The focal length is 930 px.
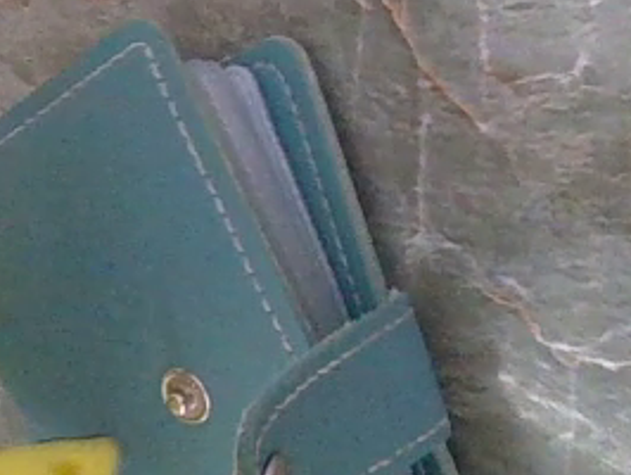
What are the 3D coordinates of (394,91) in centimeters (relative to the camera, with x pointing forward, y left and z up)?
(13.5, -1.1, 2.1)

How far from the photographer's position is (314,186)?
5.38 inches

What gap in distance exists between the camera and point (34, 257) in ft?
0.484

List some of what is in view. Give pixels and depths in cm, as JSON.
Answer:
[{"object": "snap stud", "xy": [188, 393], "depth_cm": 13.7}]

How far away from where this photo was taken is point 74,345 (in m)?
0.147

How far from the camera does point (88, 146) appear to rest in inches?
5.32

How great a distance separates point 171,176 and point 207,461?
43 mm

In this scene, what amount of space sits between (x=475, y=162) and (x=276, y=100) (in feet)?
0.099

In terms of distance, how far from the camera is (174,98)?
12.5cm

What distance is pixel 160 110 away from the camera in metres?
0.127

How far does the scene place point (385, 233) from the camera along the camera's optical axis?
141 mm

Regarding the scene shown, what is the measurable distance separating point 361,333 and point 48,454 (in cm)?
4.7

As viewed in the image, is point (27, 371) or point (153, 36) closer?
point (153, 36)

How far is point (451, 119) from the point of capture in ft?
0.431

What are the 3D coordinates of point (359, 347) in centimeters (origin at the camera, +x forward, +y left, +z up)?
(12.5, -0.6, -1.5)

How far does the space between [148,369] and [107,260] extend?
18 mm
